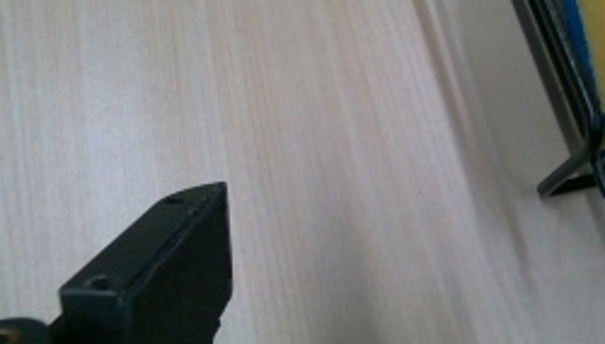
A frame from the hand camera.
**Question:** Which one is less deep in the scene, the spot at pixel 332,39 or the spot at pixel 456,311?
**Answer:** spot at pixel 456,311

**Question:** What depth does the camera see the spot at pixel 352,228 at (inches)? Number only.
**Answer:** 6.1

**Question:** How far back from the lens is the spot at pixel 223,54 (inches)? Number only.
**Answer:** 7.0

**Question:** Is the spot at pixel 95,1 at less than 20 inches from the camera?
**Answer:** yep

